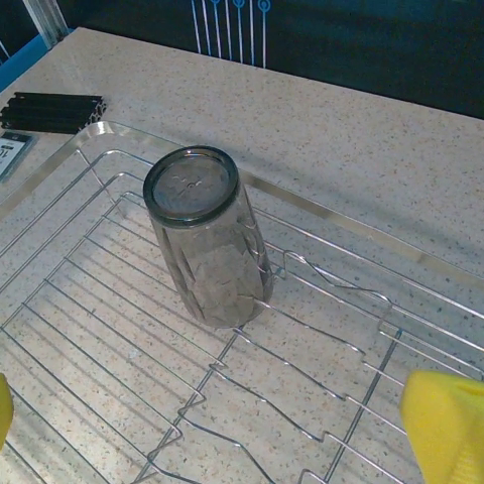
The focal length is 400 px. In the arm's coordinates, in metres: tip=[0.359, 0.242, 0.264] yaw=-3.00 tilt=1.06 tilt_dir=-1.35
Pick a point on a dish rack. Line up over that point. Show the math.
Dish rack: at (131, 392)
Spot straight below the gripper: (252, 475)
Error right in the image ≈ -0.093 m
Error up in the image ≈ 0.060 m
Image right, in the arm's axes = (cos(yaw), sin(yaw)) = (cos(-3.00), sin(-3.00)) = (-0.990, -0.141)
Image up, in the arm's axes = (-sin(yaw), cos(yaw)) = (0.141, -0.990)
Move = error right × image right + error up × image up = -0.093 × (-0.990, -0.141) + 0.060 × (0.141, -0.990) = (0.101, -0.046) m
Goal = tip + move = (0.359, 0.242) + (0.101, -0.046) = (0.460, 0.196) m
Distance to move = √(0.101² + (-0.046)²) = 0.111 m
Lined up already (within 0.02 m)? 0.111 ≥ 0.02, so no
